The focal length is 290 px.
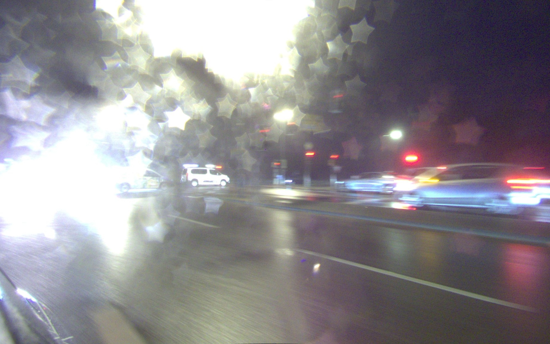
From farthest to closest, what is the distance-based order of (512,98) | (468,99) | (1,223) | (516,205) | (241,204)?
(468,99), (512,98), (241,204), (1,223), (516,205)

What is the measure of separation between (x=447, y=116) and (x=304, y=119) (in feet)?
80.4

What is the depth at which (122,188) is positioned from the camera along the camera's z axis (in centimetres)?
2019

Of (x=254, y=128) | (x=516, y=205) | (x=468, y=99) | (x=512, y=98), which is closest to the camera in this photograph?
(x=516, y=205)

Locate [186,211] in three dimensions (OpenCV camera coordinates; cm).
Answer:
(-301, 142, 1015)

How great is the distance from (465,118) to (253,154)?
33031mm

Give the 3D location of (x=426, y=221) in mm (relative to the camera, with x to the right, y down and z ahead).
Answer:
(3800, 1195, 6952)

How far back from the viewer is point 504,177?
8.28 meters

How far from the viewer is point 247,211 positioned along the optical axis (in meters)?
9.89

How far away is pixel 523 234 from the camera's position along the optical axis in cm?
558

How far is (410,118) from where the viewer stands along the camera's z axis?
113ft

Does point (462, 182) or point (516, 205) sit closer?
point (516, 205)

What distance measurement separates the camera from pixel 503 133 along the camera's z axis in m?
30.1

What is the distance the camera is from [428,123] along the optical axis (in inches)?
1343

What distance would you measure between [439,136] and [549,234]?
30.9 metres

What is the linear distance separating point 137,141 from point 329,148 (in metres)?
55.0

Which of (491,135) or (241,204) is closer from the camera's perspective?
(241,204)

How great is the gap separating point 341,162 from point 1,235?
91.3ft

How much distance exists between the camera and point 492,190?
8.42 metres

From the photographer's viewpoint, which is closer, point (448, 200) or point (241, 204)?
point (448, 200)

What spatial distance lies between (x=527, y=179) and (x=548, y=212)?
1.70m

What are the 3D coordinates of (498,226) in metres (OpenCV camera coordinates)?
(4.88, 1.15, 6.13)

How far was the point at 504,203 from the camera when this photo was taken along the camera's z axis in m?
8.20
